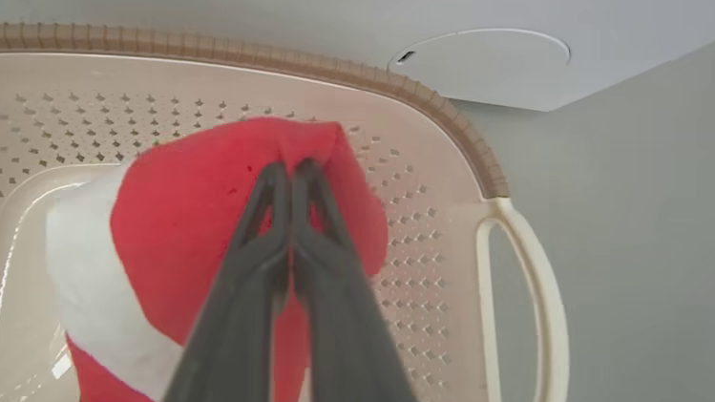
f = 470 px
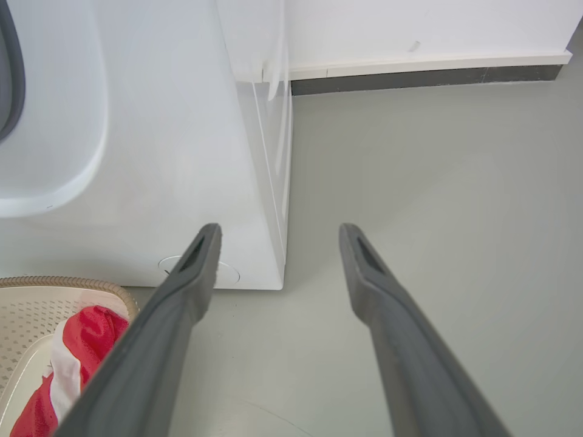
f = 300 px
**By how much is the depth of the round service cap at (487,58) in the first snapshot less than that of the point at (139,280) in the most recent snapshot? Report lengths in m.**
0.149m

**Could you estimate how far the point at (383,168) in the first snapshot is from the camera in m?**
~0.281m

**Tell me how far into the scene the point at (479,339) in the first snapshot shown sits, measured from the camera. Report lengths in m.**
~0.244m

